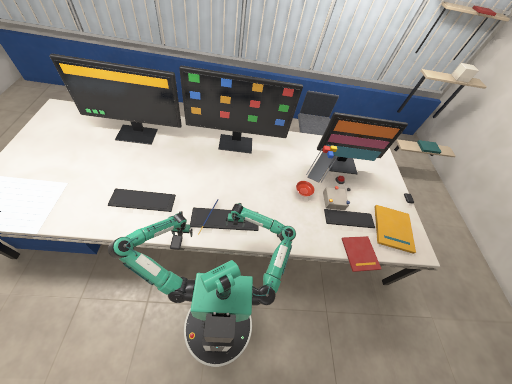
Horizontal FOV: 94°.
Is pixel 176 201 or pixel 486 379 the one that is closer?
pixel 176 201

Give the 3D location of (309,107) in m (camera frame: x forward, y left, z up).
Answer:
(3.452, -0.775, 1.224)

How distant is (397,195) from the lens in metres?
2.539

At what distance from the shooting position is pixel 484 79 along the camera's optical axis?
341.1 centimetres

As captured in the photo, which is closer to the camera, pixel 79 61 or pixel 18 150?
pixel 79 61

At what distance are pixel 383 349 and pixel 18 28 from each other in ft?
20.235

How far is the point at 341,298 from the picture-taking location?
2.580 meters

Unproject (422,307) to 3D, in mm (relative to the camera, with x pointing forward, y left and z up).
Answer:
(2654, -1854, -1286)

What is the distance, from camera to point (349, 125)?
7.230 ft

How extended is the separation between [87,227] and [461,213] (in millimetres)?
4675

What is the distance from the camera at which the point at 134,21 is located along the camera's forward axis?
319.5 cm

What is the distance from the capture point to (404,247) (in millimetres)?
2135

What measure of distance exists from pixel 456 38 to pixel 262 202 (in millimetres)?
3584

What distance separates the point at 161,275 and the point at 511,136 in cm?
425.8

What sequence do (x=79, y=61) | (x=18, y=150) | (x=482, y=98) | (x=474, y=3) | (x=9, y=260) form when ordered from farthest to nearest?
(x=482, y=98), (x=474, y=3), (x=9, y=260), (x=18, y=150), (x=79, y=61)

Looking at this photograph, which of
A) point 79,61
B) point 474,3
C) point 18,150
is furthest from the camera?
point 474,3

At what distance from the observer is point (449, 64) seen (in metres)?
3.542

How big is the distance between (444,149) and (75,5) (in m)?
5.411

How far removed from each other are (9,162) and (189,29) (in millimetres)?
2603

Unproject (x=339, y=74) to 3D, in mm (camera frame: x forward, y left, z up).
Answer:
(3697, -1295, 1822)

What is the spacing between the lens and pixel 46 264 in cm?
235.0

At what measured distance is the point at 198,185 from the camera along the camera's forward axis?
7.341 ft

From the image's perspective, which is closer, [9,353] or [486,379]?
[9,353]
